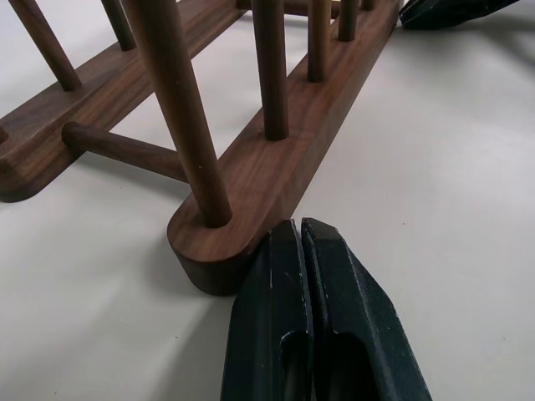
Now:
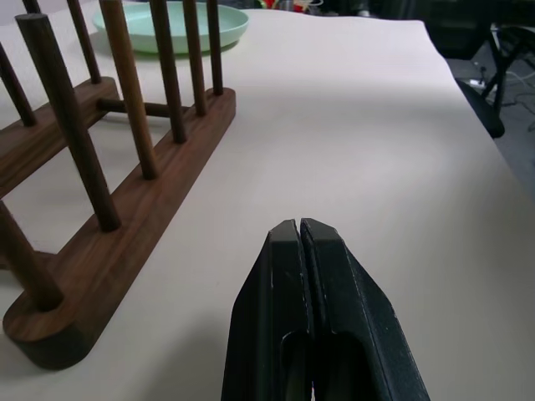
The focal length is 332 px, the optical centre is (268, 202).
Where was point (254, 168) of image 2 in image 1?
[434, 83]
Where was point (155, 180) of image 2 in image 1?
[322, 84]
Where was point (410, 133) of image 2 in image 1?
out of view
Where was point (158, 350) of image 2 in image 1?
hidden
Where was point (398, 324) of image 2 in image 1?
on the gripper
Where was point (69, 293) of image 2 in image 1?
[238, 210]
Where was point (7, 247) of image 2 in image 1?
[188, 139]
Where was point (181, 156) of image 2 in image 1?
[351, 57]
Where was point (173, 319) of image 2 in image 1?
hidden
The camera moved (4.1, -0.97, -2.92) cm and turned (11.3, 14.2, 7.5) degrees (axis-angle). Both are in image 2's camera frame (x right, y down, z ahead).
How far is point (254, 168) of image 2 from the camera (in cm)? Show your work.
Same point in image 1: (434, 83)
Lens distortion: small
With the camera's turn undone = (434, 83) rotated by (-11.3, -14.2, -7.5) degrees = (325, 146)
Disparity in x = 325 - 254 = 71 px
Pixels from centre = 325 - 268 = 57 px
Depth = (focal length * move right - pixels from centre * move ahead) / disparity = (332 * 4.1 - 57 * (-2.92)) / 71 = (1361.2 - (-166.44)) / 71 = 1527.64 / 71 = 21.5 cm
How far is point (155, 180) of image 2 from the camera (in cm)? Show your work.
Same point in image 1: (322, 84)
Lens distortion: small
With the camera's turn undone = (322, 84) rotated by (-11.3, -14.2, -7.5) degrees = (228, 154)
Disparity in x = 228 - 155 = 73 px
Pixels from centre = 228 - 268 = -40 px
Depth = (focal length * move right - pixels from centre * move ahead) / disparity = (332 * 4.1 - (-40) * (-2.92)) / 73 = (1361.2 - 116.8) / 73 = 1244.4 / 73 = 17.0 cm
